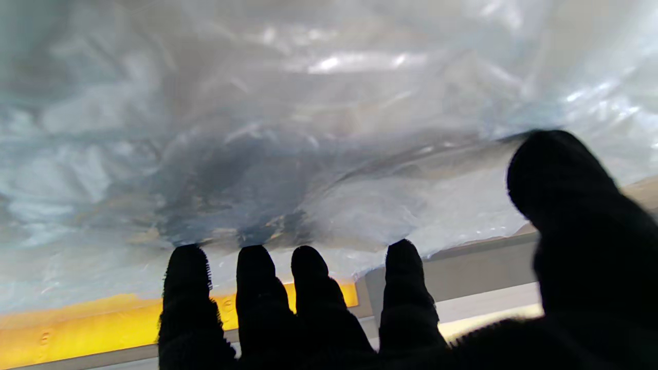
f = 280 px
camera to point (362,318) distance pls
From where the picture was taken, point (362,318) is about 45 cm away.
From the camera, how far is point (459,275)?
The camera sees point (459,275) at a depth of 48 cm.
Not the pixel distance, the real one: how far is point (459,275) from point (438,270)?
The Euclidean distance from point (459,275) to point (438,270) measures 4 cm.
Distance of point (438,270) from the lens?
As far as I can tell, point (438,270) is 49 cm from the camera.
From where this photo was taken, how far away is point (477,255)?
The photo places point (477,255) at a depth of 50 cm.
